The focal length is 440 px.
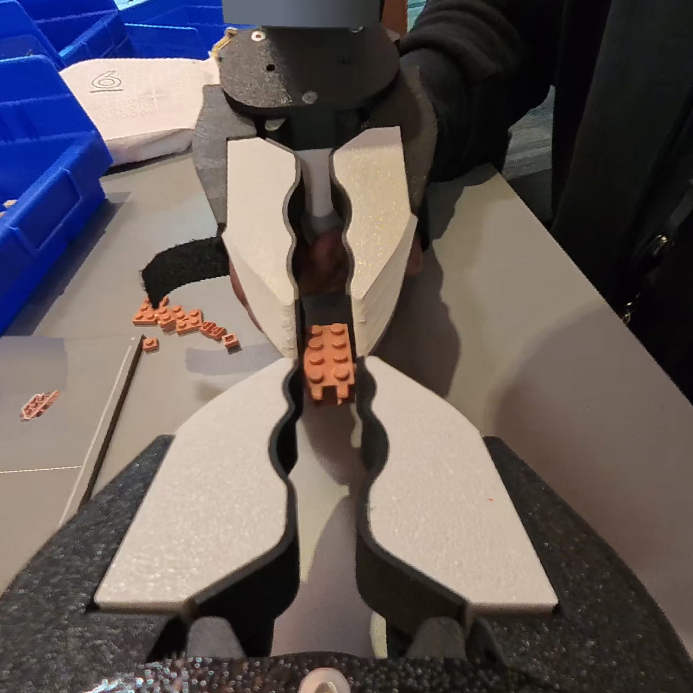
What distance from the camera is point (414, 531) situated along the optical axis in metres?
0.070

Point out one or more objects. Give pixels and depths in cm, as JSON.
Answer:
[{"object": "worktop", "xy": [543, 329], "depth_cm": 24.1}]

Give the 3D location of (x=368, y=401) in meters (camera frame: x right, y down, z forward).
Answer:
(0.005, 0.016, 0.112)

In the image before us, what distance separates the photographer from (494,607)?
58 millimetres

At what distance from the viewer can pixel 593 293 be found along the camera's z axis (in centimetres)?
25.7

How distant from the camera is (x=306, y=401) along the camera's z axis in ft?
0.728

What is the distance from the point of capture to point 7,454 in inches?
8.36

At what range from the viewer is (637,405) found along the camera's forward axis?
20.2 centimetres

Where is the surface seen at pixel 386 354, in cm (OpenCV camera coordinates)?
(2.1, 0.8, 24.1)

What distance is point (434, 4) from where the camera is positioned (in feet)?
1.187

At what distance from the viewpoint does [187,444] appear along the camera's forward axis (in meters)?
0.088
